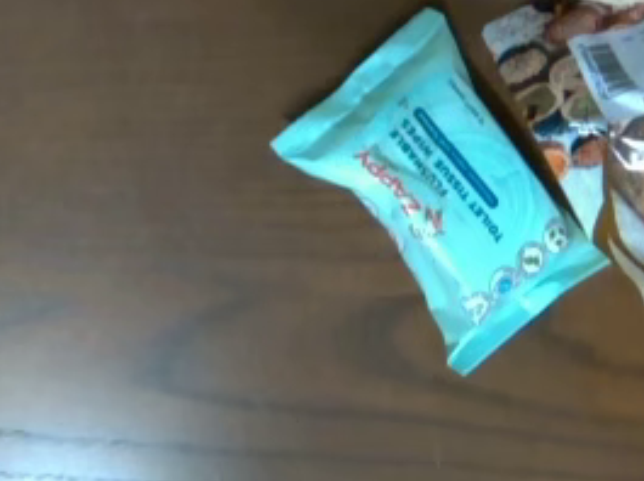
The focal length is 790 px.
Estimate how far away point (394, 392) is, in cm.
35.5
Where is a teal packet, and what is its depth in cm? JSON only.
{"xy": [399, 137], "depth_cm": 30.7}
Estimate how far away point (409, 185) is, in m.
0.306
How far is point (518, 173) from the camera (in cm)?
31.2
